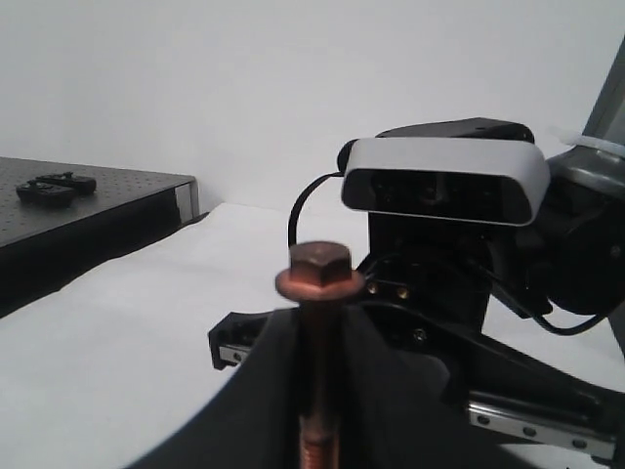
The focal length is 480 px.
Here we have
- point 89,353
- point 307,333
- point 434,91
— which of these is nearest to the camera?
point 307,333

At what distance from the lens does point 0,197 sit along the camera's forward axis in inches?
28.90

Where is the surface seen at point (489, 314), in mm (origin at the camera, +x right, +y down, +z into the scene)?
(187, 106, 512)

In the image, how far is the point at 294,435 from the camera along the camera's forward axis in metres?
0.098

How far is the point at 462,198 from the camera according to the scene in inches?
6.97

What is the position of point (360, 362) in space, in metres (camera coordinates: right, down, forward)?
(0.009, 0.028, 0.089)

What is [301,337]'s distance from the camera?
0.102 meters

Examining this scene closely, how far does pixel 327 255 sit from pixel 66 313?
498mm

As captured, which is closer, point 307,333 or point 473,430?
point 473,430

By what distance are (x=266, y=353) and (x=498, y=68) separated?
0.672 meters

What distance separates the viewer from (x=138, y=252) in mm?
669

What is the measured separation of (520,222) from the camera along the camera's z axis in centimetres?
17.6

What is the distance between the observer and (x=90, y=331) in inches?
18.91

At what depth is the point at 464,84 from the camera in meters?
0.688

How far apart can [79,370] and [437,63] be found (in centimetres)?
58.4

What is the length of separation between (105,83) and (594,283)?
0.880 metres

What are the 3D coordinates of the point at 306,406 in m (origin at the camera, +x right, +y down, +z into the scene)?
(-0.002, 0.042, 0.105)

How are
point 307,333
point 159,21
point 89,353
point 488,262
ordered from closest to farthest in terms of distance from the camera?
1. point 307,333
2. point 488,262
3. point 89,353
4. point 159,21

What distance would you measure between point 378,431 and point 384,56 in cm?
70.4

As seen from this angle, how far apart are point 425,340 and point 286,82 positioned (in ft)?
2.158

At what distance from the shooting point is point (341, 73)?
29.23 inches

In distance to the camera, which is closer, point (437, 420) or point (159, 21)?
point (437, 420)
